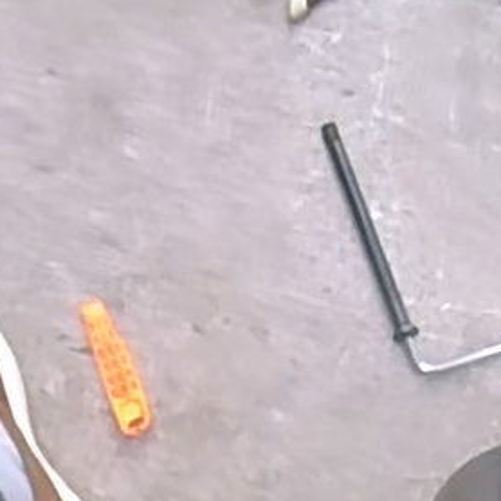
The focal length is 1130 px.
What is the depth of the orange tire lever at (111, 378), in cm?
81.4
